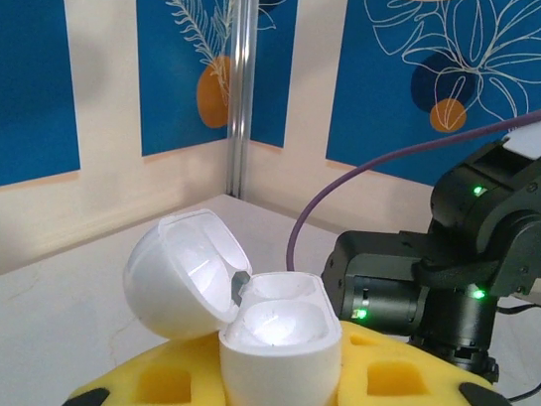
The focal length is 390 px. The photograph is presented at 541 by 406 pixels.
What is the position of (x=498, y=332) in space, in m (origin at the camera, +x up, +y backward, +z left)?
(-0.182, -0.541, -0.322)

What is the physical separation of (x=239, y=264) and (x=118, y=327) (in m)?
0.474

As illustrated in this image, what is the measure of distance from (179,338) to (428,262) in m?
0.217

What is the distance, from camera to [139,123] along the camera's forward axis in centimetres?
72.9

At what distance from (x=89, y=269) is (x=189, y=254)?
60.6 centimetres

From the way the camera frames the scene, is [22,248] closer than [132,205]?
Yes

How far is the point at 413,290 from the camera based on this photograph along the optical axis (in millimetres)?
263

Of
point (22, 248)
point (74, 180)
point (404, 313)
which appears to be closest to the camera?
point (404, 313)

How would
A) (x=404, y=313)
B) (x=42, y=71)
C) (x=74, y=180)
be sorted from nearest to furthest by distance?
(x=404, y=313), (x=42, y=71), (x=74, y=180)

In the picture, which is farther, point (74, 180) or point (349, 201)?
point (349, 201)

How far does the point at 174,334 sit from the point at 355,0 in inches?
31.25

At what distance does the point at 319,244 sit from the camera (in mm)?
749

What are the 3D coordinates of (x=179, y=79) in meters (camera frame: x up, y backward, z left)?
(0.245, -0.776, 0.182)

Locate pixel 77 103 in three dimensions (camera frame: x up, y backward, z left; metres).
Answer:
(0.158, -0.622, 0.307)

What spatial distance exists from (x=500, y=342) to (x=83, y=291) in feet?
1.908

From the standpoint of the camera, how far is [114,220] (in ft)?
2.438

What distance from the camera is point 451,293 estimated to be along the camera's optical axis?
0.264 meters

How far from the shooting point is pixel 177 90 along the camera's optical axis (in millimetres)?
782

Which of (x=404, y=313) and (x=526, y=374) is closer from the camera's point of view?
(x=404, y=313)

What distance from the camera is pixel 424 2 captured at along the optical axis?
663 millimetres

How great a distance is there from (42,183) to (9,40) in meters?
0.208

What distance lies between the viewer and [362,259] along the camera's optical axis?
254mm

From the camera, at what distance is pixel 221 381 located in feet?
0.210
